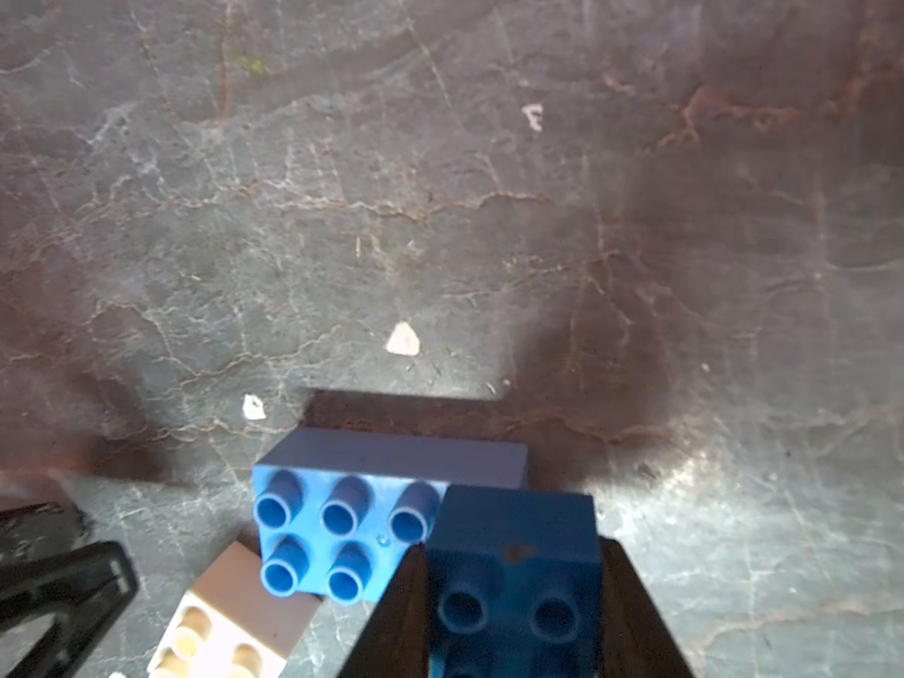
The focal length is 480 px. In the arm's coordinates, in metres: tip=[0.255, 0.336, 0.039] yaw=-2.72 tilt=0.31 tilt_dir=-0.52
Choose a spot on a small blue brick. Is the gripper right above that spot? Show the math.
Small blue brick: pixel (512, 546)
Going straight down, the gripper lands at: (504, 576)
Offset right in the picture ≈ 0.002 m
Offset up in the picture ≈ 0.010 m
Picture right, in the arm's axes = (cos(yaw), sin(yaw)) = (cos(-2.72), sin(-2.72)) = (-0.912, -0.409)
Picture up, in the arm's axes = (-sin(yaw), cos(yaw)) = (0.409, -0.912)
Move = offset right × picture right + offset up × picture up = 0.002 × (-0.912, -0.409) + 0.010 × (0.409, -0.912) = (0.002, -0.010) m
Goal = tip + move = (0.255, 0.336) + (0.002, -0.010) = (0.257, 0.326) m
Length of the move = √(0.002² + (-0.010)²) = 0.010 m
Lined up (within 0.02 m)? 0.010 < 0.02, so yes
